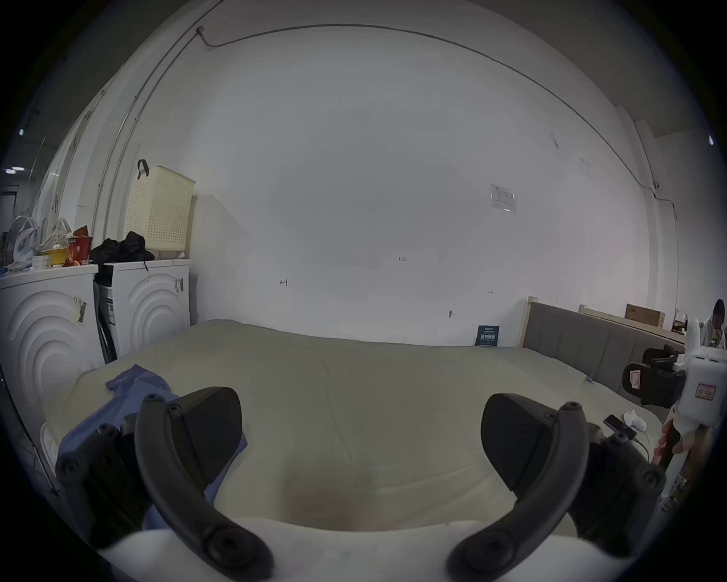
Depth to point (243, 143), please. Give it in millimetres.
About 1033 mm.
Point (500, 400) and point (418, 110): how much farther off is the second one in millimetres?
Approximately 991 mm.
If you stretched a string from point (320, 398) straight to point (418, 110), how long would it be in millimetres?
I'd say 1670 mm.
